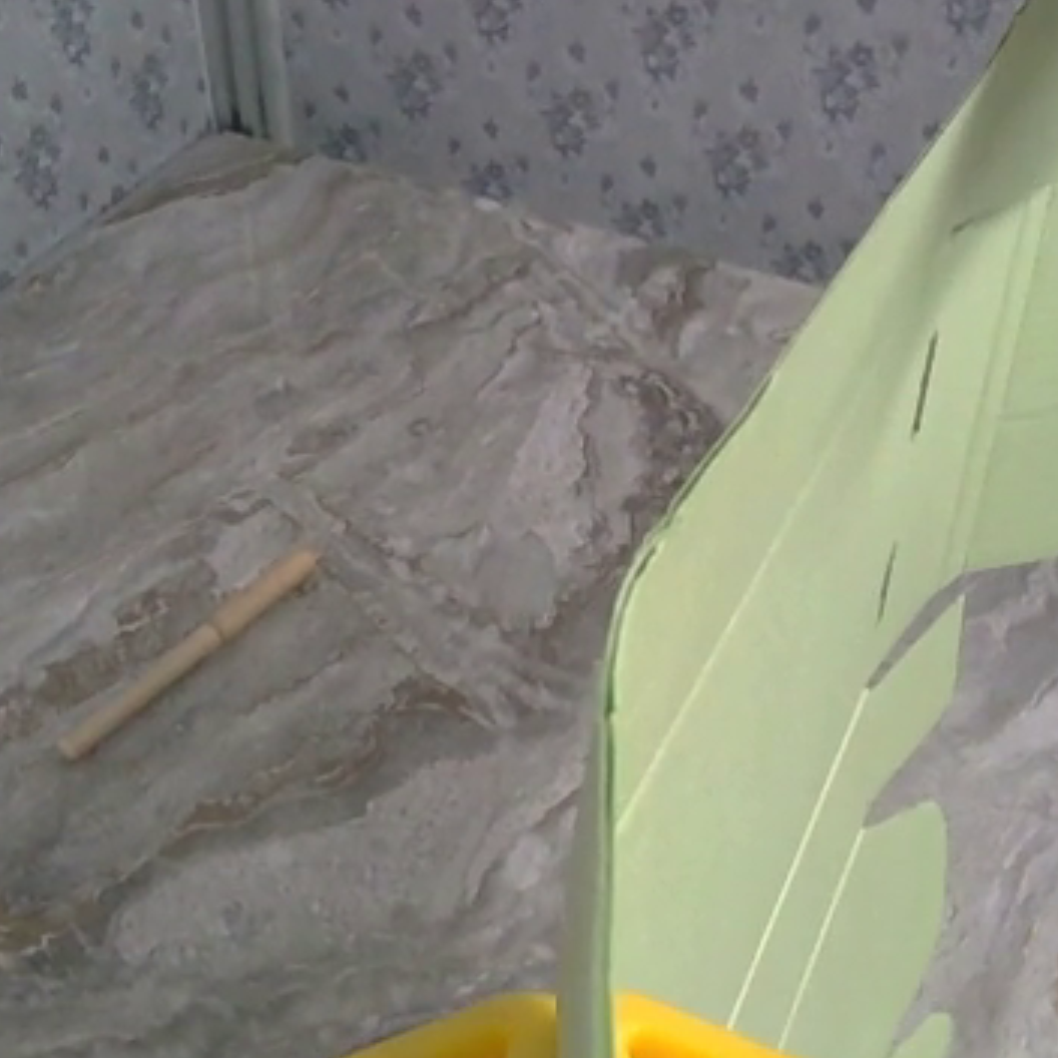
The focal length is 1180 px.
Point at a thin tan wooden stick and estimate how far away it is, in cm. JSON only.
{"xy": [296, 569], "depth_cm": 54.1}
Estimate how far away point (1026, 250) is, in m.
0.22
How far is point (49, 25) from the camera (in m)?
0.68
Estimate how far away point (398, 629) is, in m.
0.52
